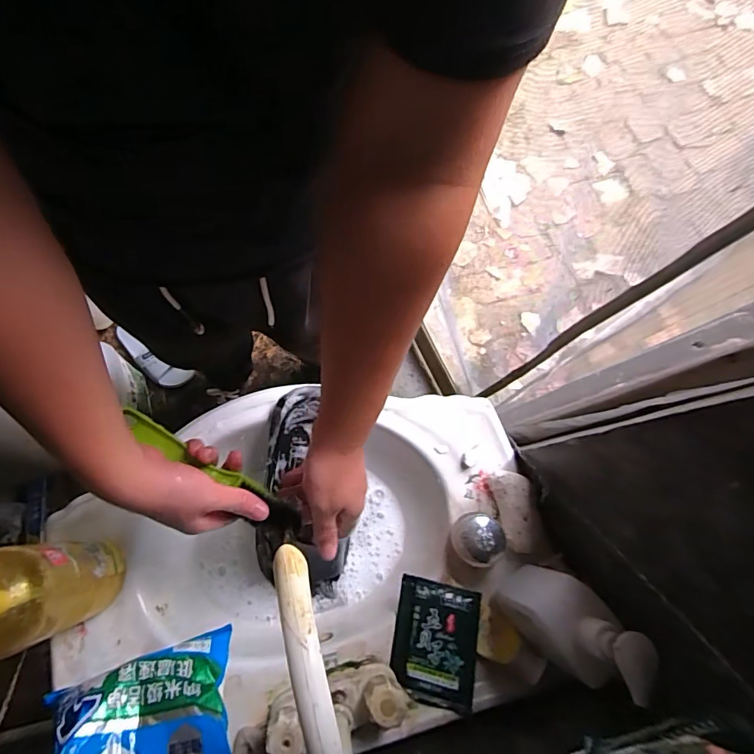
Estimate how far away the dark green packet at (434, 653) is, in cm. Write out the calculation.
Edge pixels: (436, 581), (437, 708)
Real size ≈ 14.6 cm
Size in the image = √((437 - 436)² + (708 - 581)²) = 127 px
Focal length ≈ 460 px
Distance from the camera = focal length × real size / size in the image = 460 × 14.6 / 127 = 52.9 cm
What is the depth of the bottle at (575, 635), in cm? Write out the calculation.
Edge pixels: (503, 577), (649, 703)
Real size ≈ 18.8 cm
Size in the image = √((649 - 503)² + (703 - 577)²) = 193 px
Distance from the camera = focal length × real size / size in the image = 460 × 18.8 / 193 = 44.8 cm
